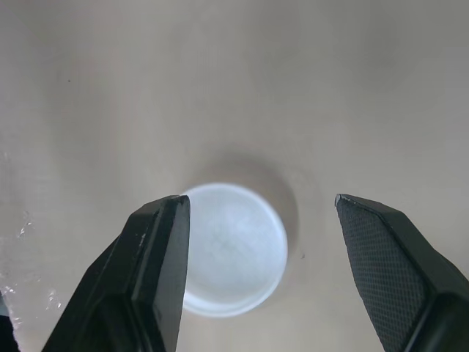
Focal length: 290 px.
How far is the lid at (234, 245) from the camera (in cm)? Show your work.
True size ≈ 6.0 cm
Opposite edges: (234, 184), (236, 314)
Apparent size = √((236 − 234)² + (314 − 184)²) = 130 px
Depth = focal length × true size / apparent size = 290 × 6.0 / 130 = 13.4 cm
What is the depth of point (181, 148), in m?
0.139
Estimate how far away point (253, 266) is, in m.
0.133
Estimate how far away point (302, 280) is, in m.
0.131
